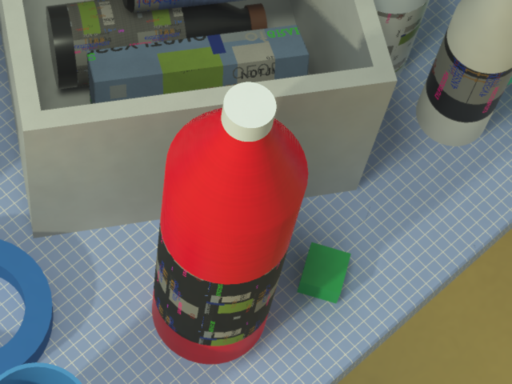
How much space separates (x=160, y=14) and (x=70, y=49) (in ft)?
0.25

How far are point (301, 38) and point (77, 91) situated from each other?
7.68 inches

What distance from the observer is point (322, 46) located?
109.9 cm

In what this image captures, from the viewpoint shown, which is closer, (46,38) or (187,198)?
(187,198)

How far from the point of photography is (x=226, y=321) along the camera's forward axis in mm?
956

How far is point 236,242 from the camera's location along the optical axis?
0.84 meters

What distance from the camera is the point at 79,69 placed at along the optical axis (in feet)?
3.54

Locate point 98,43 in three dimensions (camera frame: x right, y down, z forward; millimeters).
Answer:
(-122, -116, 1075)

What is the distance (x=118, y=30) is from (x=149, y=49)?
1.83 inches

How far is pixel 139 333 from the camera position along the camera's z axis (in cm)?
103.9

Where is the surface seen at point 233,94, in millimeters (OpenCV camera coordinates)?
(-13, -55, 779)

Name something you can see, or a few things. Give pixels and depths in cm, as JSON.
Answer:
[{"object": "bottle", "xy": [226, 226], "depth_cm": 82.4}]

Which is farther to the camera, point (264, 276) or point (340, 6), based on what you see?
point (340, 6)

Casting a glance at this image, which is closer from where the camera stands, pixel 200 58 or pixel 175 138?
pixel 175 138

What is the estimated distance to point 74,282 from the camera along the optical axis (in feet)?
3.45

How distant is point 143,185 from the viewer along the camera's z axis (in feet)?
3.36

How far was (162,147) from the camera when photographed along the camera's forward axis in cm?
97.7

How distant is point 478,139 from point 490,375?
84.3 centimetres
